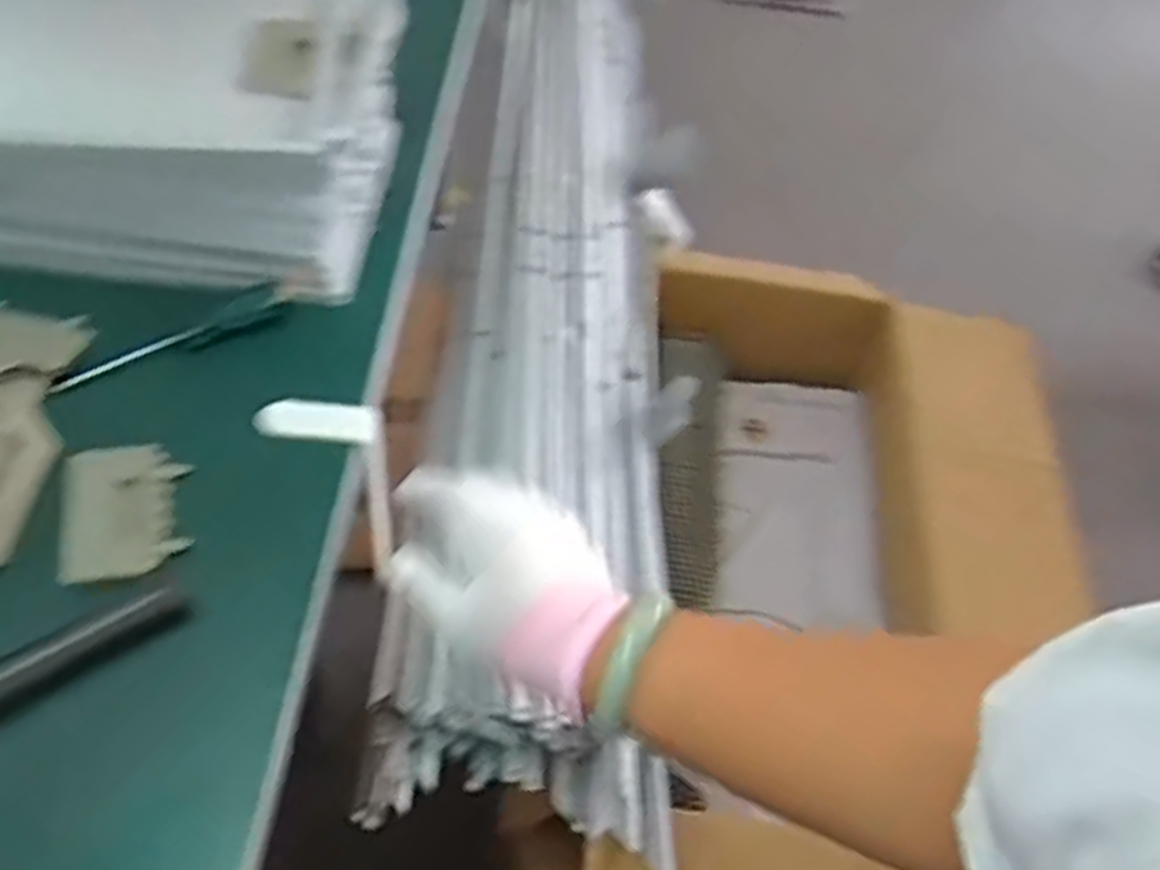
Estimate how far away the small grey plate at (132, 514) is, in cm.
50.3
